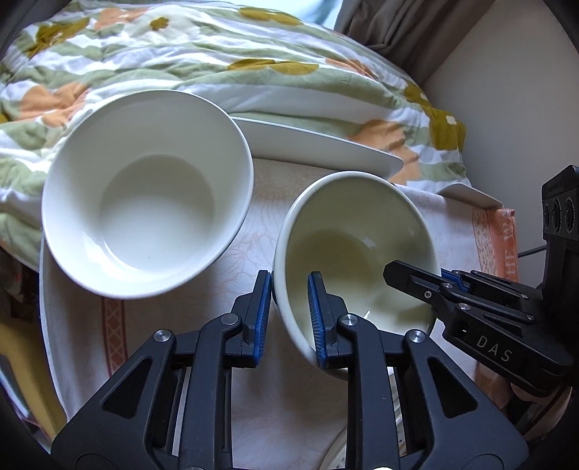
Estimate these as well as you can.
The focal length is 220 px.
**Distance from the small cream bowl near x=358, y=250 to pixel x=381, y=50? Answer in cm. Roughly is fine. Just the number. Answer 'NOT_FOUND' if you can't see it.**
141

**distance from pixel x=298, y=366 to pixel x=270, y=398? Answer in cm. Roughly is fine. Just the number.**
4

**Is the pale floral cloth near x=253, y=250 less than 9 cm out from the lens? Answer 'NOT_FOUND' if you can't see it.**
no

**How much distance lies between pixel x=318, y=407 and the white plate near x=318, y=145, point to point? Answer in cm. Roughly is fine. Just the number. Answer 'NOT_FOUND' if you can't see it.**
23

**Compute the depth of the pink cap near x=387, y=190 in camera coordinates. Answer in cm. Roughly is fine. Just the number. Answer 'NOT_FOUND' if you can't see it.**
NOT_FOUND

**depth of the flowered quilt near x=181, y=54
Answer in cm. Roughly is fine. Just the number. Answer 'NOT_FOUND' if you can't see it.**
44

